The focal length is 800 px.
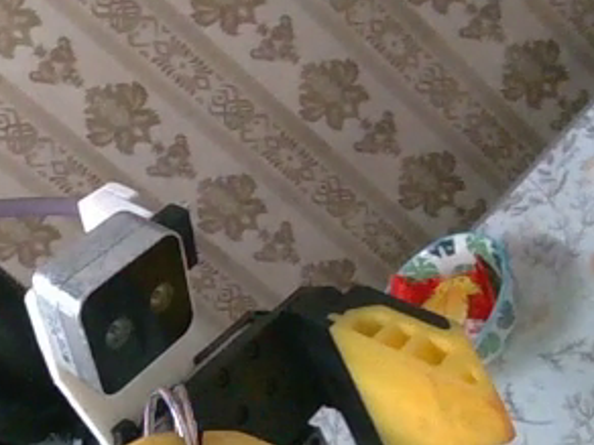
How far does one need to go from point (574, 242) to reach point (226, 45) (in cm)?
32.5

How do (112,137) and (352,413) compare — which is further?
(112,137)

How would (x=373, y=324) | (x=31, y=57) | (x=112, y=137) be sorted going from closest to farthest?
1. (x=373, y=324)
2. (x=31, y=57)
3. (x=112, y=137)

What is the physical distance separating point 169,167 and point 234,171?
2.40 inches

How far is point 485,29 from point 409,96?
3.62 inches

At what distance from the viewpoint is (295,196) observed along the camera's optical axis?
2.505ft

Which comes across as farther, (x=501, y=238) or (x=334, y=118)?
(x=334, y=118)

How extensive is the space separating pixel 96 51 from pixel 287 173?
8.30 inches

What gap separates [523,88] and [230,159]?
290 mm

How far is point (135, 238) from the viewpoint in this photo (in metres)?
0.234

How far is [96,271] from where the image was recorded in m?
0.225

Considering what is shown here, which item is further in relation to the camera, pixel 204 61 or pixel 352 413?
pixel 204 61

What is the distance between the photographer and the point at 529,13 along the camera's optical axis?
0.762 m

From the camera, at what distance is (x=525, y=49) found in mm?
774

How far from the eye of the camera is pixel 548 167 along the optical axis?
0.709 m

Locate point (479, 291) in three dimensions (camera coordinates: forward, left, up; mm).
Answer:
(614, -132, -50)

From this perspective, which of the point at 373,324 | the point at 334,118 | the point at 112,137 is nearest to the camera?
the point at 373,324

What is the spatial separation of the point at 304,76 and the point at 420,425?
1.634 feet

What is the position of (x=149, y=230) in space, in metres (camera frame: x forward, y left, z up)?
(0.237, 0.045, -0.002)

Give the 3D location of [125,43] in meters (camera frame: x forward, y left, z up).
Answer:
(0.673, 0.149, 0.156)

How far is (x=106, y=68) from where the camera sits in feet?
2.218

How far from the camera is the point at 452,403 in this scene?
0.840 feet

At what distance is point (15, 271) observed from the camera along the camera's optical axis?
27.79 inches
